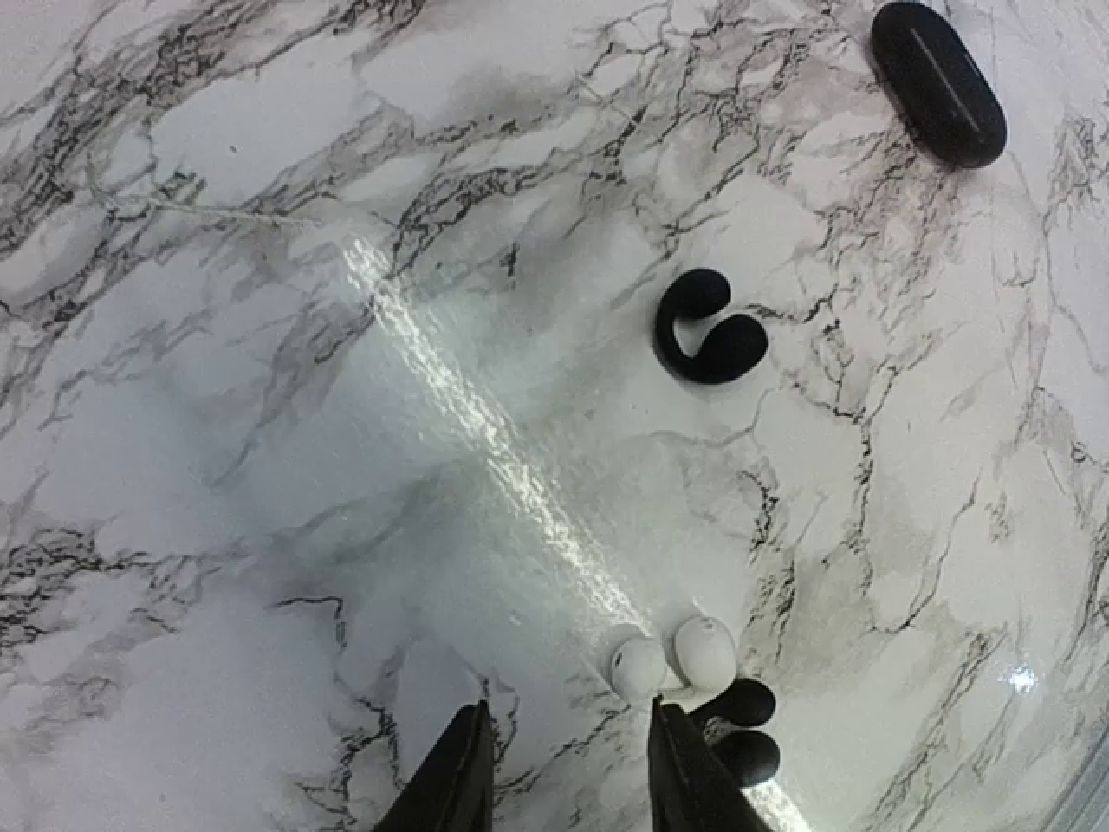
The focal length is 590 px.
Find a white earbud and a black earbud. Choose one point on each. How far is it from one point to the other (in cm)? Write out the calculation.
White earbud: at (702, 642), depth ≈ 12.6 cm
Black earbud: at (733, 347), depth ≈ 12.6 cm
Offset across the image ≈ 6.7 cm
Depth offset = 12.6 - 12.6 = 0.0 cm
Distance = √(offset across the image² + depth offset²) = √(6.7² + 0.0²) = 6.7 cm
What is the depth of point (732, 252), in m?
0.14
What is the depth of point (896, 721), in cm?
13.7
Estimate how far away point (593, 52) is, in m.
0.14
